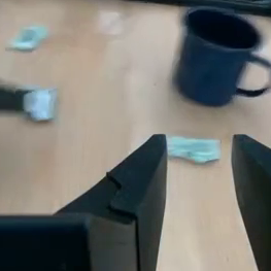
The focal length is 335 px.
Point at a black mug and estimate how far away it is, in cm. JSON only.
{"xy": [221, 56], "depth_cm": 36.1}
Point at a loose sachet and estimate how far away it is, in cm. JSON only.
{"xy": [193, 149], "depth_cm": 34.8}
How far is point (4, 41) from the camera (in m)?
0.430
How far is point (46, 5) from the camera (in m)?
0.519
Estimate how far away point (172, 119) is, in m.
0.381
